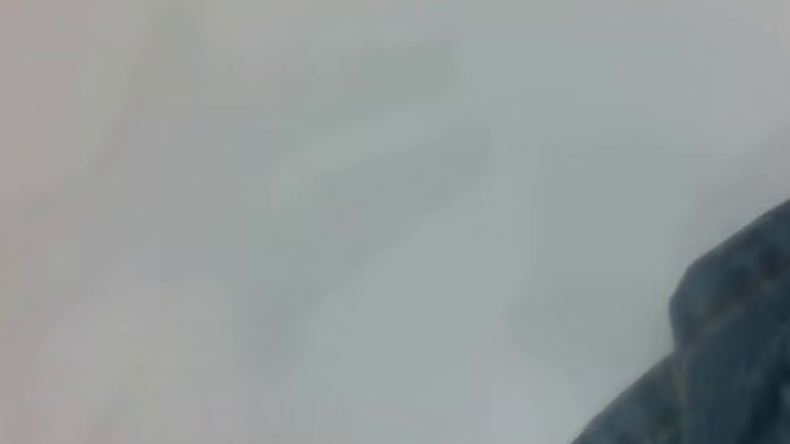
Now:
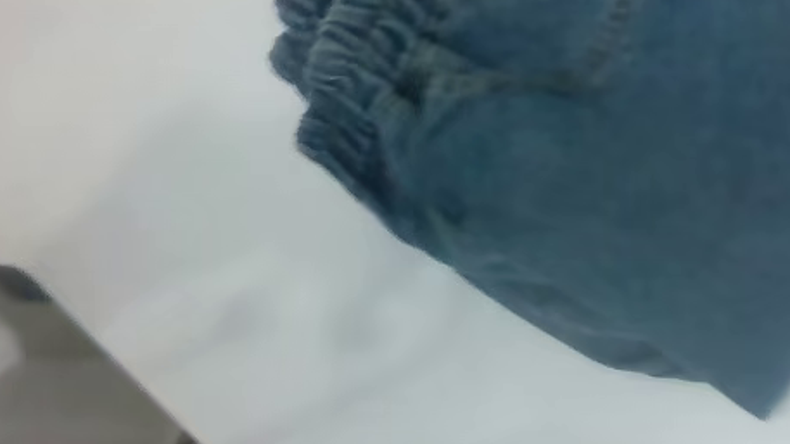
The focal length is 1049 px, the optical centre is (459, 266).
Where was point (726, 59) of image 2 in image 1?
out of view
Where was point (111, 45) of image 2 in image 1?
out of view
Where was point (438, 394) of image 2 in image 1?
out of view
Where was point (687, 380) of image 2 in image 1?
out of view
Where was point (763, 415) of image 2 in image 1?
out of view
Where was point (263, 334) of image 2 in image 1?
out of view
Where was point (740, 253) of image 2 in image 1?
out of view
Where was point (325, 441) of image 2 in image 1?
out of view
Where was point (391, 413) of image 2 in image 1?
out of view
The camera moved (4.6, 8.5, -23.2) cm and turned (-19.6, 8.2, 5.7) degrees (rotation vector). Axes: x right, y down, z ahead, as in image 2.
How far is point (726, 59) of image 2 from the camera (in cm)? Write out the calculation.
Match in image 1: out of view, so can't triangulate
Depth ≈ 42.7 cm
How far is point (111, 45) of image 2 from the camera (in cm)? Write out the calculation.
Match in image 1: out of view, so can't triangulate
Depth ≈ 58.8 cm
